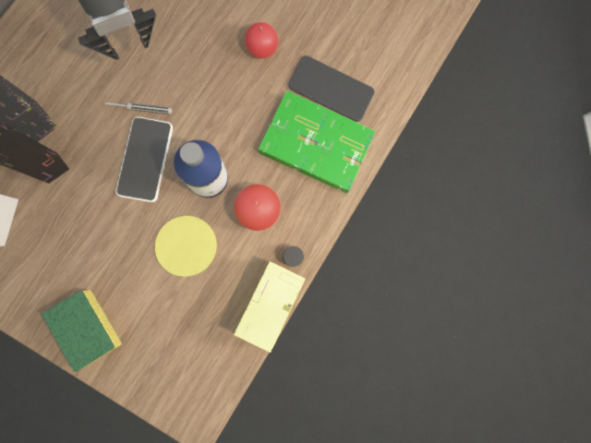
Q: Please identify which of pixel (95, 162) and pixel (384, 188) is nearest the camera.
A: pixel (95, 162)
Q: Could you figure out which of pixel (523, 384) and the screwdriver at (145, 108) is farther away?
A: pixel (523, 384)
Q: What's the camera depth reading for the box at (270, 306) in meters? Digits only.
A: 0.599
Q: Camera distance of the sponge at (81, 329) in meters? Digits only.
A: 0.611
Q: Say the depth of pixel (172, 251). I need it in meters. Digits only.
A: 0.665
